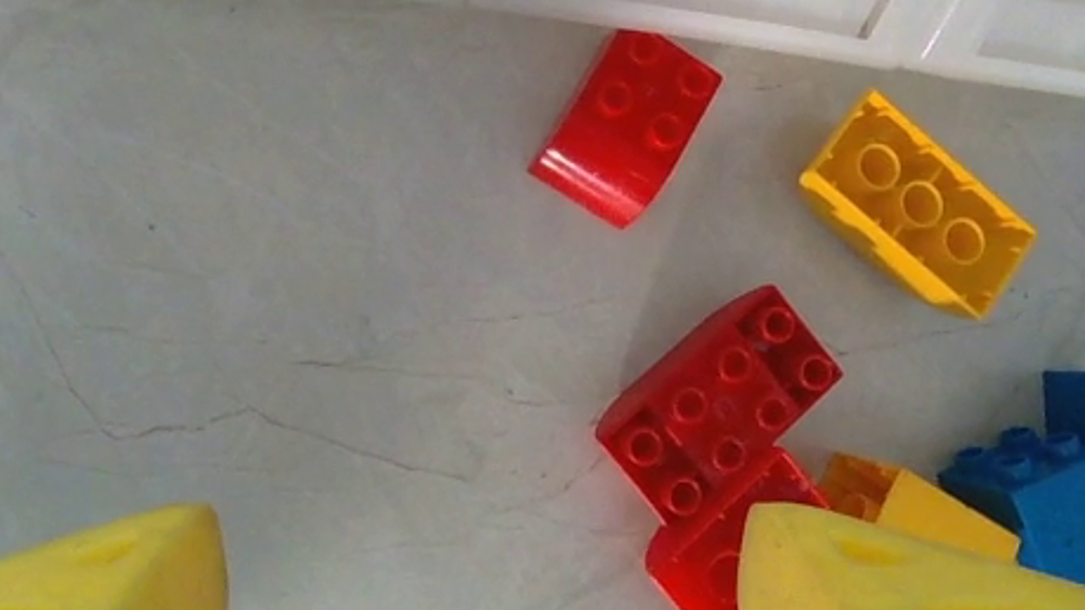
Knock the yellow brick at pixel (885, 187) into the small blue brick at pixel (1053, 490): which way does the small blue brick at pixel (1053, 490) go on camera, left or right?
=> Right.
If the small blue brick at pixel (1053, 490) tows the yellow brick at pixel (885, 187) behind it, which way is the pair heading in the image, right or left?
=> Right.
